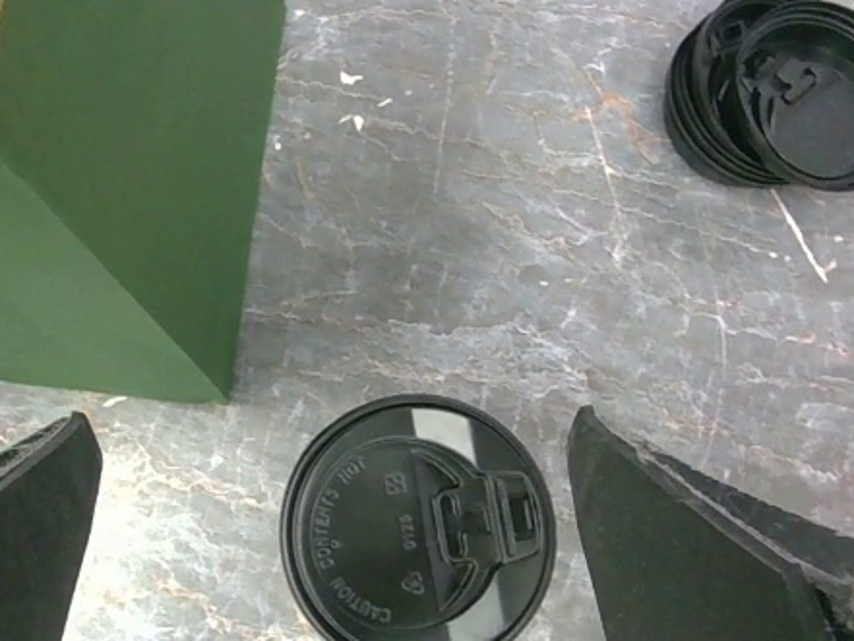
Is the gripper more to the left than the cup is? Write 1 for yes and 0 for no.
1
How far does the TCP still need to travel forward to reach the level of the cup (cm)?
3.7 centimetres
